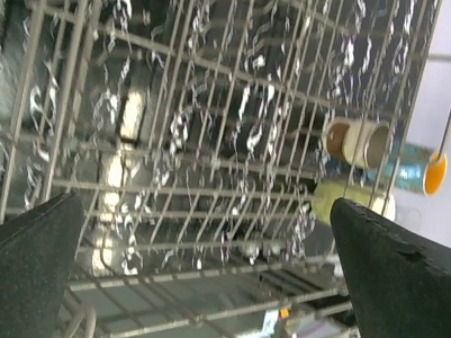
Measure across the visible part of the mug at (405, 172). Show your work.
True size ≈ 8.3 cm
Edges: (401, 189), (414, 144)
Size in pixels = √((414 - 401)² + (189 - 144)²) = 47 px
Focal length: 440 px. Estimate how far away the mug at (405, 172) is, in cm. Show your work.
Distance = focal length · true size / size in pixels = 440 · 8.3 / 47 = 77.7 cm
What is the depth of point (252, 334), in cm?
70.0
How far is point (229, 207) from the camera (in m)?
0.603
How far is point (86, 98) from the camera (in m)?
0.443
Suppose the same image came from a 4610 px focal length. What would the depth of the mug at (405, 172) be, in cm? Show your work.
Distance = focal length · true size / size in pixels = 4610 · 8.3 / 47 = 814.1 cm
